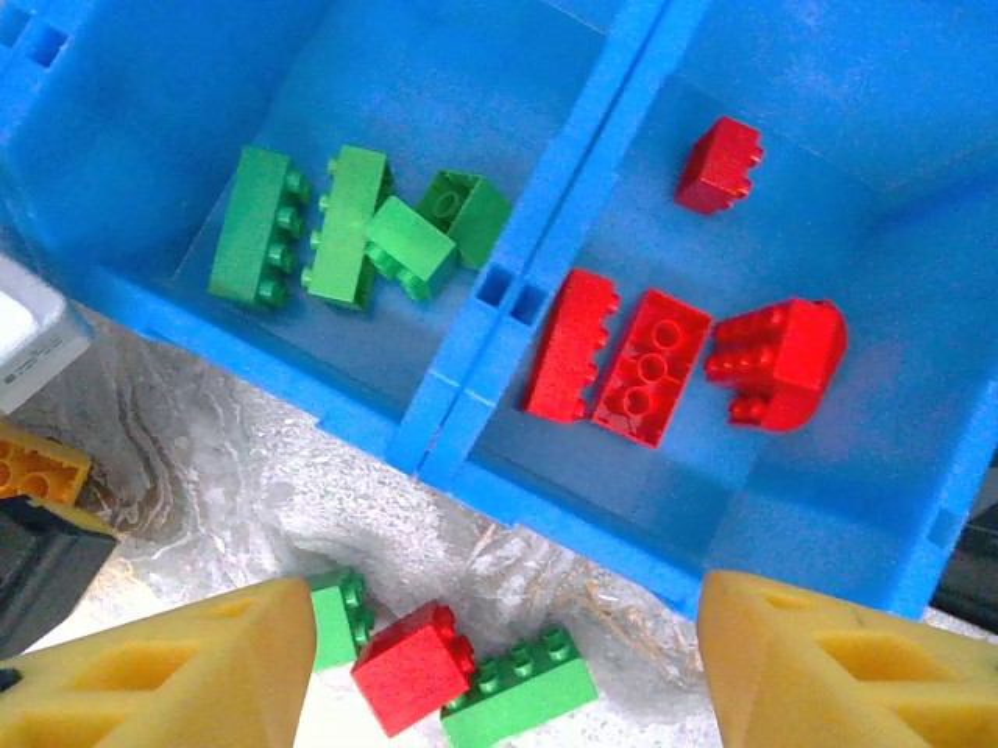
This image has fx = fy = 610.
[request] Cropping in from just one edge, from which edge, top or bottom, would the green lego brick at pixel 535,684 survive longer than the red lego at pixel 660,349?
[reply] top
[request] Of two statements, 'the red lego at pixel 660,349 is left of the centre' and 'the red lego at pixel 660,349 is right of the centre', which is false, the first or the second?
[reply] the first
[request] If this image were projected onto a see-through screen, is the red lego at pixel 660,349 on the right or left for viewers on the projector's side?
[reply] right
